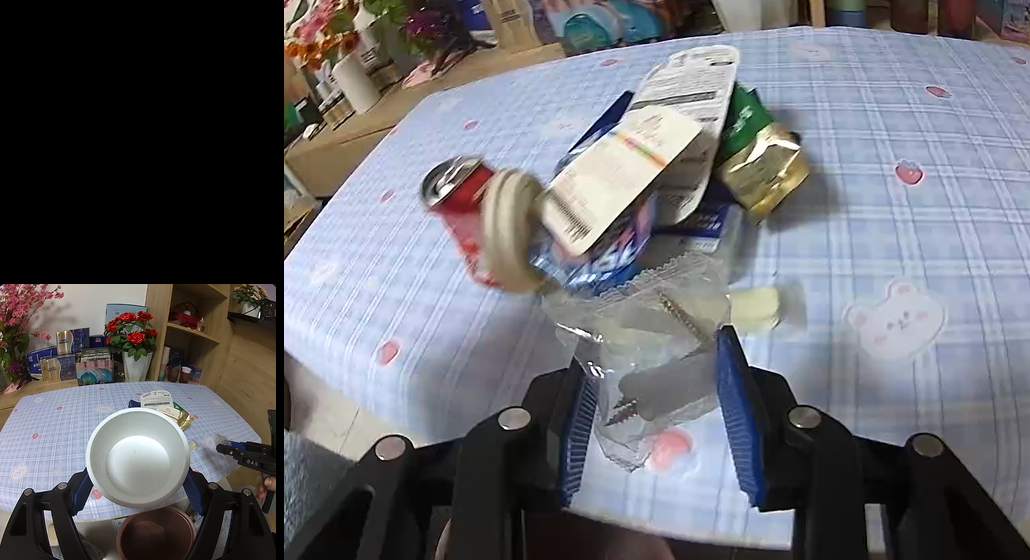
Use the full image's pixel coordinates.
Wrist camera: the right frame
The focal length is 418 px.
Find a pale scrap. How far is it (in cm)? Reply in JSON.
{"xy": [756, 306], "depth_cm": 24.1}
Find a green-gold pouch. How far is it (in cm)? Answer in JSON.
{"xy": [760, 163], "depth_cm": 26.8}
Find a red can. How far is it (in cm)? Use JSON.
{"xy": [458, 204], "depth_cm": 25.1}
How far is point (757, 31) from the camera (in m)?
0.55
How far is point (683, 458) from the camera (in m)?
0.20
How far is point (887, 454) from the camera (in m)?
0.07
